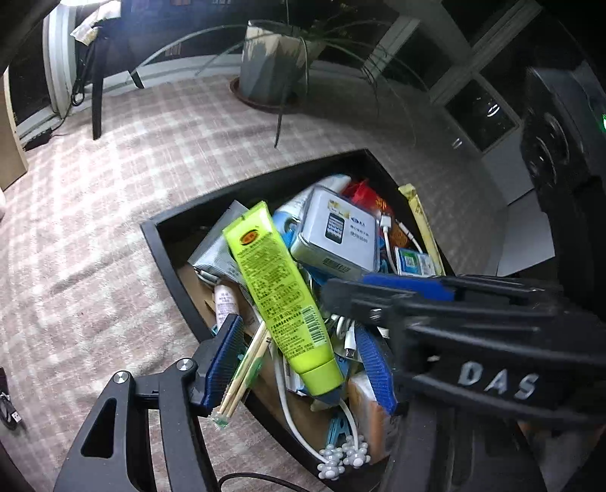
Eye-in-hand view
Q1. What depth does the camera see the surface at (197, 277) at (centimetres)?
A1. 20.7 centimetres.

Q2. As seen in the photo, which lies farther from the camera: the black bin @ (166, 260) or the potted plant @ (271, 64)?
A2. The potted plant.

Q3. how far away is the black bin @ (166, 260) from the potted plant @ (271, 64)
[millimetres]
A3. 315 millimetres.

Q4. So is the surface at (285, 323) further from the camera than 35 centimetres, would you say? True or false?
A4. False.

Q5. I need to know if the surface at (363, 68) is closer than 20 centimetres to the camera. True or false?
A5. False.

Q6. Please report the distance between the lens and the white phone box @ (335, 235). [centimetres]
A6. 17.5 centimetres.

